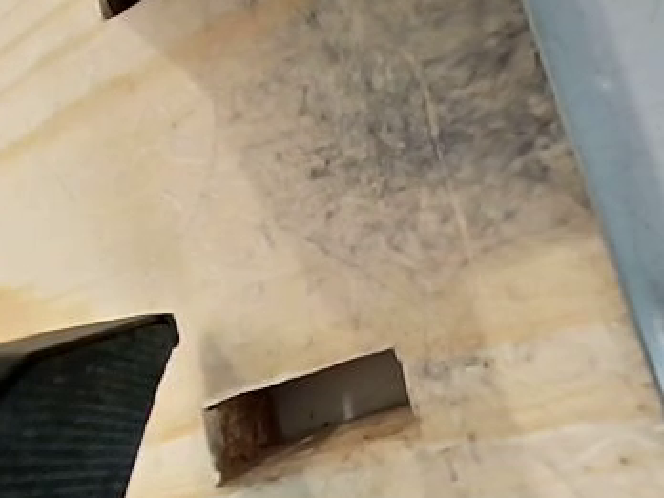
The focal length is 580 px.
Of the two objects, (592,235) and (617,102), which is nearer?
(592,235)

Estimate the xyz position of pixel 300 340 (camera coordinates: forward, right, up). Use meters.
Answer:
(0.099, -0.005, -0.016)

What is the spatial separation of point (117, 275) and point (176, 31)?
48 millimetres

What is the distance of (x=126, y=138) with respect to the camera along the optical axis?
0.396 feet

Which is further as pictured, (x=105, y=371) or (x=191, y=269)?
(x=191, y=269)

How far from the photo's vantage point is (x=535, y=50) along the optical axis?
0.086m

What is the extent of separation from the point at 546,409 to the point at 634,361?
0.014 m

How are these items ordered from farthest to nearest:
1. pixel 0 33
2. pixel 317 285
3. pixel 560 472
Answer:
pixel 0 33
pixel 317 285
pixel 560 472

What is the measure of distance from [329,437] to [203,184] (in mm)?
52

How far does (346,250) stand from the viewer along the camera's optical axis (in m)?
0.097

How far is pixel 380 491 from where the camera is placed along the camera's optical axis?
89 mm

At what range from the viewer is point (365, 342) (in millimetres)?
94

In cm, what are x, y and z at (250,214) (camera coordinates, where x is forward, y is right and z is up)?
(10.7, -1.4, 0.6)

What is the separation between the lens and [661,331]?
0.095m

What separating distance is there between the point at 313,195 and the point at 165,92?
1.49 inches

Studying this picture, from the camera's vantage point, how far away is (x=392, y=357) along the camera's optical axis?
0.324 ft

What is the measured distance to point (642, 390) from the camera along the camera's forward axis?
0.244 ft

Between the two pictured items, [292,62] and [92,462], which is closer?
[92,462]

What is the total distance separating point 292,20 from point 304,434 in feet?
0.243

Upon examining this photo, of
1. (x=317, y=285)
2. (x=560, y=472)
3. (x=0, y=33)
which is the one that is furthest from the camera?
(x=0, y=33)

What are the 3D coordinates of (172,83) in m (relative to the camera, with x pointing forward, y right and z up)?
(0.116, -0.029, 0.031)

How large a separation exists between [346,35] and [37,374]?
69 mm

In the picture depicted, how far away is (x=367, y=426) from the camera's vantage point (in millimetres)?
98
